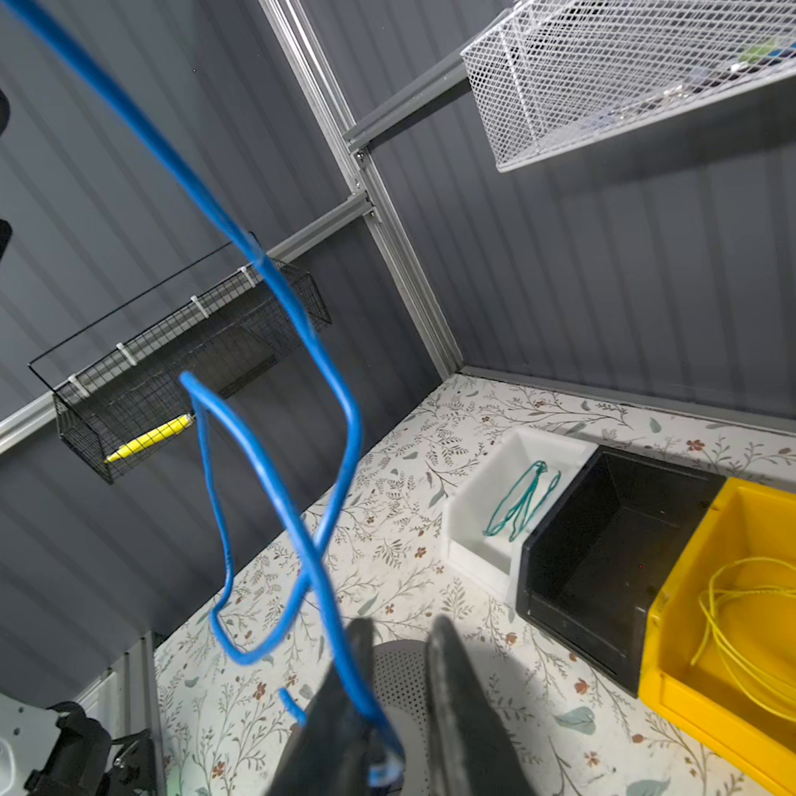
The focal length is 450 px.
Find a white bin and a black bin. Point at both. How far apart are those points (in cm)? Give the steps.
White bin: pixel (533, 443), depth: about 55.9 cm
Black bin: pixel (604, 548), depth: about 47.0 cm
Gap in the image plane: about 10.6 cm
Depth gap = 55.9 - 47.0 = 8.9 cm
Total distance = sqrt(gap in the image plane^2 + depth gap^2) = sqrt(10.6^2 + 8.9^2) = 13.8 cm
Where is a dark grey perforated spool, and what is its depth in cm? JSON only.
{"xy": [396, 656], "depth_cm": 41.6}
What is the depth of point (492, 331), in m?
0.854
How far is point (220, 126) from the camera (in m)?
0.710
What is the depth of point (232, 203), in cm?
73.3
